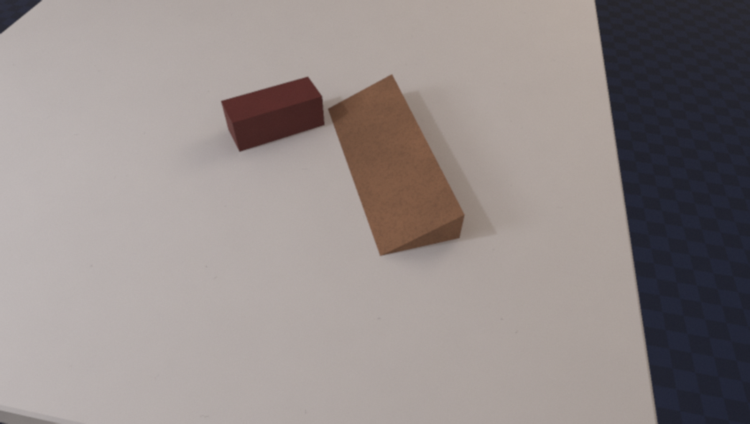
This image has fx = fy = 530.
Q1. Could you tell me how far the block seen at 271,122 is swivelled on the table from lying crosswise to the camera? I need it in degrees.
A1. 27

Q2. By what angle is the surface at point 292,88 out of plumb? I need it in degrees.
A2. 90

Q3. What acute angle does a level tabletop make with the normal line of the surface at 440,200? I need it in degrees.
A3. 66

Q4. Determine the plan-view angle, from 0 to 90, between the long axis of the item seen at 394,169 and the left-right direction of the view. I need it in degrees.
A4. 74

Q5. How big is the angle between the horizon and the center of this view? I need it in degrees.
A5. 49

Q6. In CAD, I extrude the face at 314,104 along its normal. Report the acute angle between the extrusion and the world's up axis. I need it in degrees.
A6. 90

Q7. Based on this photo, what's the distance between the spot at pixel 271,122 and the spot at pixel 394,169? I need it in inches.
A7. 3.8

